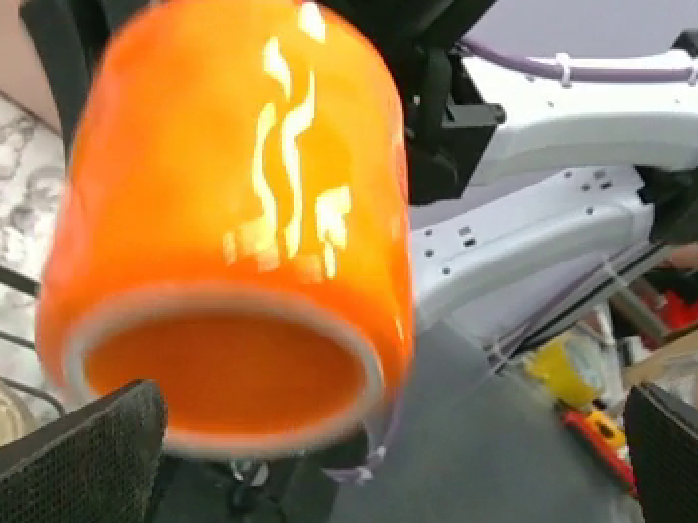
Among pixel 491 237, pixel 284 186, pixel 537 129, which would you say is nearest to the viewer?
pixel 284 186

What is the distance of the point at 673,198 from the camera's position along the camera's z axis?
503mm

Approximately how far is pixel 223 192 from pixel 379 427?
21.94 inches

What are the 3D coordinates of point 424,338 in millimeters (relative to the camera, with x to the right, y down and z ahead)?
(84, 84, 838)

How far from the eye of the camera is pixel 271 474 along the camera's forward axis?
1.875ft

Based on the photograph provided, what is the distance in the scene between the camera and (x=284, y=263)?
15.2cm

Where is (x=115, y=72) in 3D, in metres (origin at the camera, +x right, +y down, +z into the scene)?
(-0.055, -0.045, 0.192)

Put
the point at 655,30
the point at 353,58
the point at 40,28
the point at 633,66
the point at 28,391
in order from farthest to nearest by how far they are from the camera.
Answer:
the point at 655,30
the point at 28,391
the point at 633,66
the point at 40,28
the point at 353,58

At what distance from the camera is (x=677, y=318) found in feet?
4.714

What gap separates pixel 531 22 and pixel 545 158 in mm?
364

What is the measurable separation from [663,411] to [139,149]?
117mm

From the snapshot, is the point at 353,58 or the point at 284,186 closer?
the point at 284,186

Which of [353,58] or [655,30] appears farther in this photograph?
[655,30]

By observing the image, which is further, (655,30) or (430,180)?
(655,30)

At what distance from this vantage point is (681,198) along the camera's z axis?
49.9 cm

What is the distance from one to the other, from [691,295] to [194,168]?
1490 mm

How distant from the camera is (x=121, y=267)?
0.503ft

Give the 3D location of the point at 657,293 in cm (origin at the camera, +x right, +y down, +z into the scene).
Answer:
(60.9, 6.2, 147.2)

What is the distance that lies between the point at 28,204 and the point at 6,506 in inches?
20.54

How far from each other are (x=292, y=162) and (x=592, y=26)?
0.649 m

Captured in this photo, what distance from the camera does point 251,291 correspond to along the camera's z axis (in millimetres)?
152

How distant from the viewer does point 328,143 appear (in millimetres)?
173

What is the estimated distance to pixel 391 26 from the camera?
31.5 centimetres
